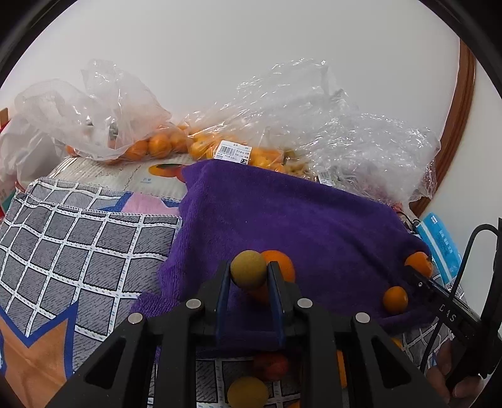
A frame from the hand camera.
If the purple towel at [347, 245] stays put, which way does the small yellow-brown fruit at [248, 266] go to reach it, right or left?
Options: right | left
right
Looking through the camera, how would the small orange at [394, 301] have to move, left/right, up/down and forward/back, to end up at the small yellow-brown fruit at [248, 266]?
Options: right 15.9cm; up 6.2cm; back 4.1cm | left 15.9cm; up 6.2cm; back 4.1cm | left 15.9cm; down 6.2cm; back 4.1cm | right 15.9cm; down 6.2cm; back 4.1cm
left 15.9cm; up 6.2cm; back 4.1cm
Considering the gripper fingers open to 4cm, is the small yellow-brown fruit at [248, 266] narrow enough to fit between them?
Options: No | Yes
Yes
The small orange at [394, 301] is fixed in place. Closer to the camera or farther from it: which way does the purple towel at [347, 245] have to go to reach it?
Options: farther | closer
closer
